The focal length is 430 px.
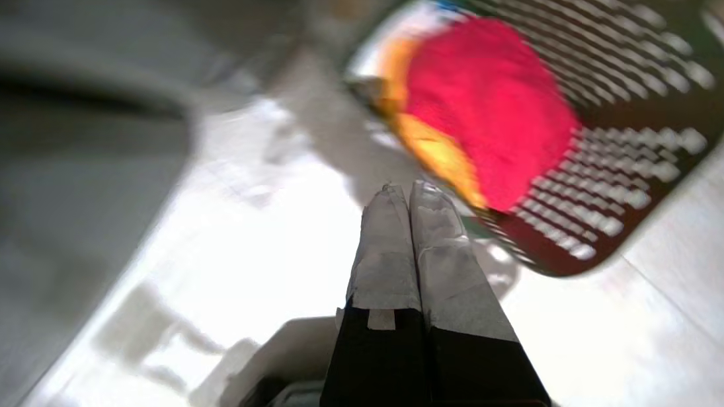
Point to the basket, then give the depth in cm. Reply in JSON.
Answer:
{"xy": [642, 138], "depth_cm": 49.3}

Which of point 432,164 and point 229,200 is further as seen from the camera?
point 229,200

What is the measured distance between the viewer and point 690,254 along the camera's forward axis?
0.72 meters

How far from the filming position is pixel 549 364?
75.4cm

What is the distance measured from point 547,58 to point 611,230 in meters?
0.27

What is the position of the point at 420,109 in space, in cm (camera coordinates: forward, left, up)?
(59.2, -8.0, 13.0)

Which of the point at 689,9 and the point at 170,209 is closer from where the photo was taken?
the point at 689,9

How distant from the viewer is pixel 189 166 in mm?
626

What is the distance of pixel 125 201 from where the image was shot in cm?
50.1

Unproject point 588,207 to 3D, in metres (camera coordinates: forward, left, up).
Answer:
(0.501, -0.269, -0.005)

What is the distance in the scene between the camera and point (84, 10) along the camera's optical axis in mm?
240

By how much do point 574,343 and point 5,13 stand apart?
84.7 cm

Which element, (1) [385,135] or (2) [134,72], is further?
(1) [385,135]

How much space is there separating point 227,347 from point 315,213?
0.29 meters

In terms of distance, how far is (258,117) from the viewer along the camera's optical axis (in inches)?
27.61

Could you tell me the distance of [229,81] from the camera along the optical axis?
1.590 feet

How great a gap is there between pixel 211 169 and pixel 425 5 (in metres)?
0.42

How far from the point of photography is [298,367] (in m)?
0.75
